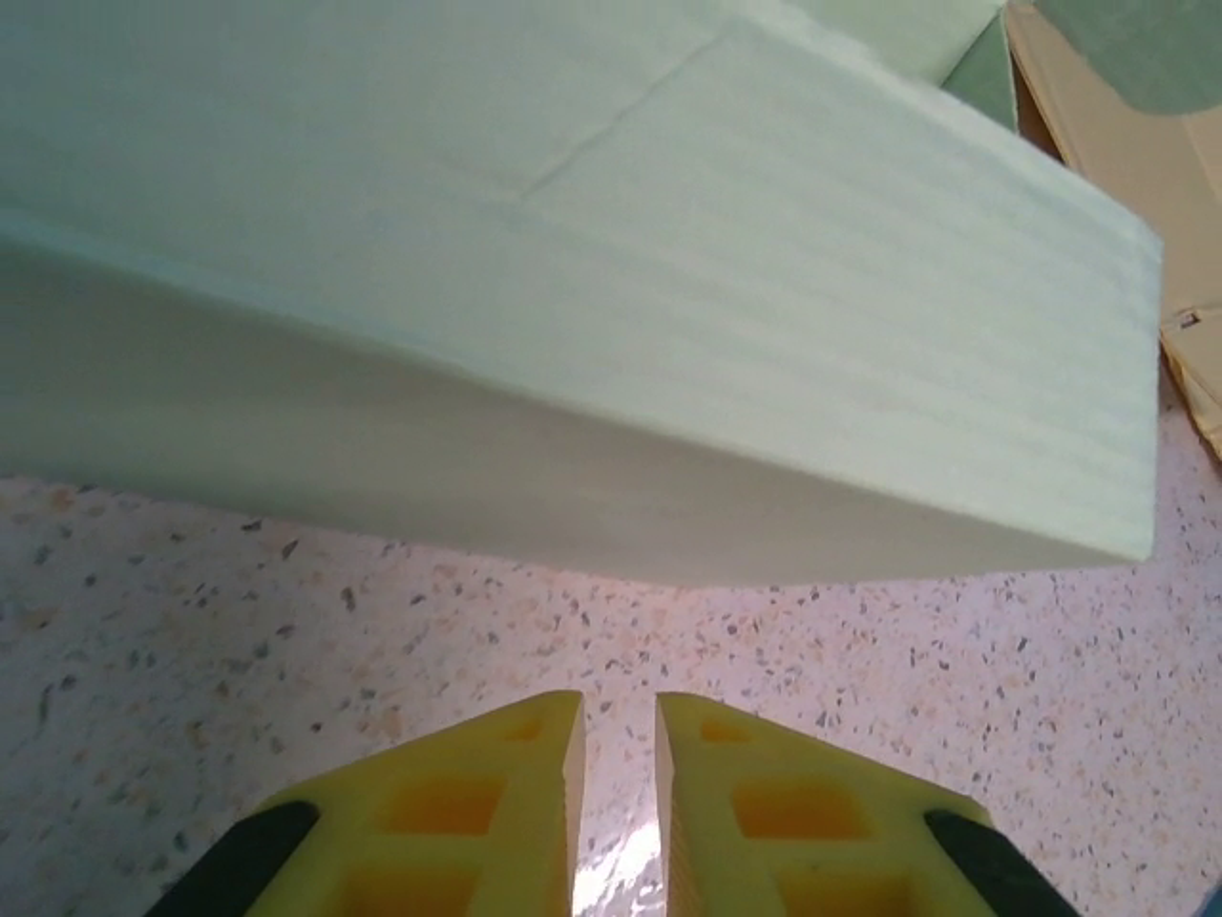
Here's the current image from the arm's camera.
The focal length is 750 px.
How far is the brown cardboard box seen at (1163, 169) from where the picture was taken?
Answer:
12.6 in.
